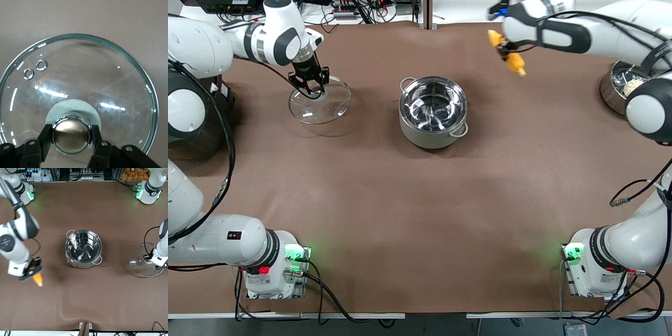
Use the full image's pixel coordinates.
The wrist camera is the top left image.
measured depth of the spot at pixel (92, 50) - 22.6 centimeters
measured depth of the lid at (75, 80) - 23.1 centimeters
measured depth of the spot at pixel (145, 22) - 22.5 centimeters
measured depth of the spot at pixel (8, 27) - 23.5 centimeters
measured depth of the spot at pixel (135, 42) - 23.2 centimeters
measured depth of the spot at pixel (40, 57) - 22.2 centimeters
